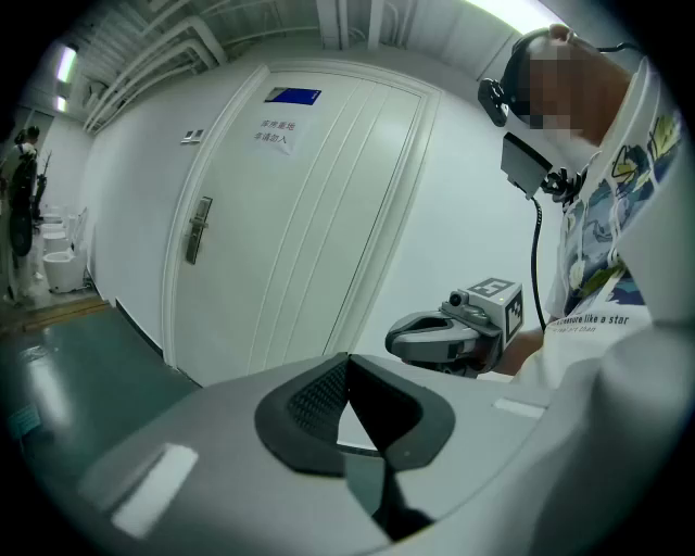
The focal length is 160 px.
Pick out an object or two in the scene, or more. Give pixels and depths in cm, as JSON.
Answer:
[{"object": "door lock", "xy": [198, 228], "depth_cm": 58.9}]

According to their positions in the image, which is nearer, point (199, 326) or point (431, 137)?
point (431, 137)

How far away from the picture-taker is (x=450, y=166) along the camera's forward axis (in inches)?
21.22

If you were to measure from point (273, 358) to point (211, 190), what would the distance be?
82.5 centimetres

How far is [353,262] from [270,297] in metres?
0.36

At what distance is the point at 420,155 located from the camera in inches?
21.52

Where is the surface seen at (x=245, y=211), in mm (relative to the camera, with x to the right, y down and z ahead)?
(-427, -266, 591)

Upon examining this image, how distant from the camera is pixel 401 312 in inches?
23.42

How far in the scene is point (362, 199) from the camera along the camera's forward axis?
0.58 metres

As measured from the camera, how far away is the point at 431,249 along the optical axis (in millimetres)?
573

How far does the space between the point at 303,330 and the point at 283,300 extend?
143 mm

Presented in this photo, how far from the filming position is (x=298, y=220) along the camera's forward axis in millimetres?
590

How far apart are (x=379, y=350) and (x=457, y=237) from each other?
21.16 inches

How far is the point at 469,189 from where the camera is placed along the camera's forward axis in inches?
21.11

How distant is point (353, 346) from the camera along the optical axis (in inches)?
24.25

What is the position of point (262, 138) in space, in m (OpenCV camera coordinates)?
(-0.389, -0.615, 0.559)
